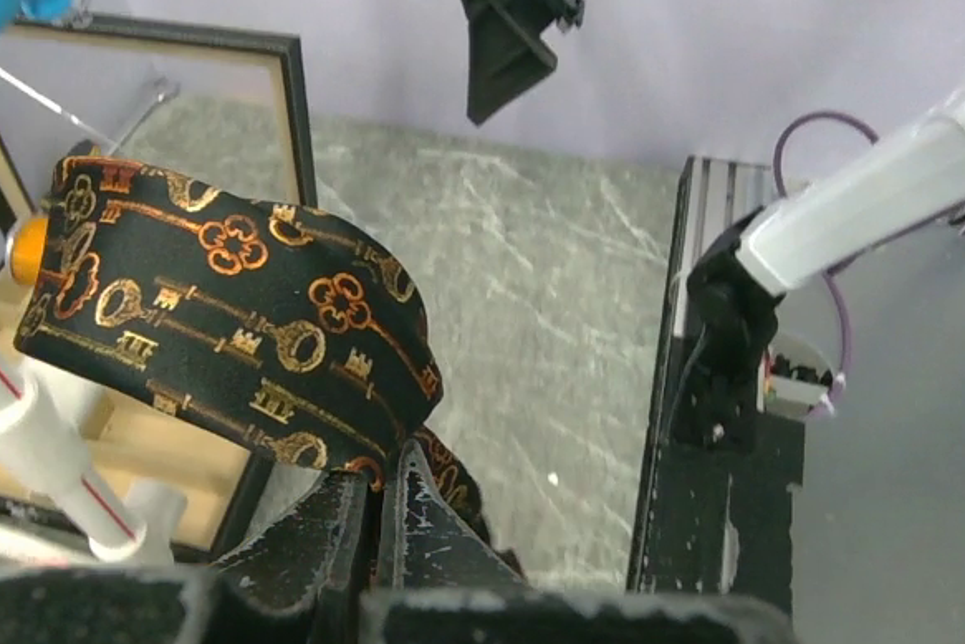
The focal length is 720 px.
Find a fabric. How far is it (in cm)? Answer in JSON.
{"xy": [220, 302], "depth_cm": 10.8}
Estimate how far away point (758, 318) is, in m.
0.587
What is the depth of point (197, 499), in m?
0.615
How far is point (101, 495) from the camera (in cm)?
37.7
